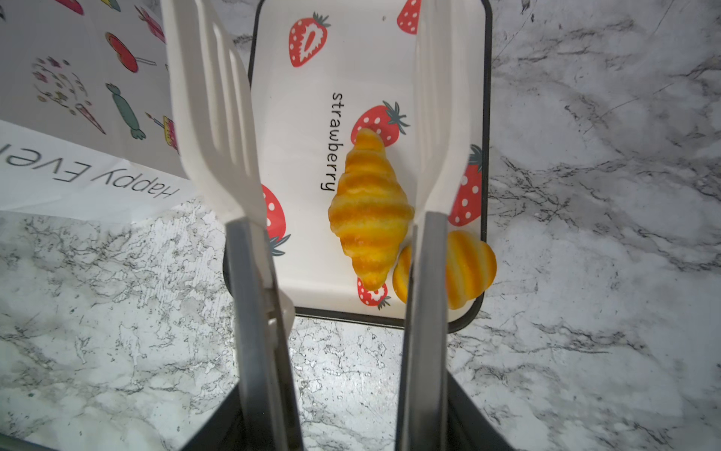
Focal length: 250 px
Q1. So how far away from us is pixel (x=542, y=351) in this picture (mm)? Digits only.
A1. 246

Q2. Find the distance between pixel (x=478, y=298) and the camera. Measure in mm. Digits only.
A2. 242

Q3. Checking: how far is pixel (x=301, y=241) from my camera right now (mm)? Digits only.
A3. 276

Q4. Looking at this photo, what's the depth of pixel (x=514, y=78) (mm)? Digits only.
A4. 279

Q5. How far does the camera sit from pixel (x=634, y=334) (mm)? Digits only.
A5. 241

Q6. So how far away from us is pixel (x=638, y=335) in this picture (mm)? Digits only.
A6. 240

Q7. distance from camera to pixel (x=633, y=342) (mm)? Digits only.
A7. 240

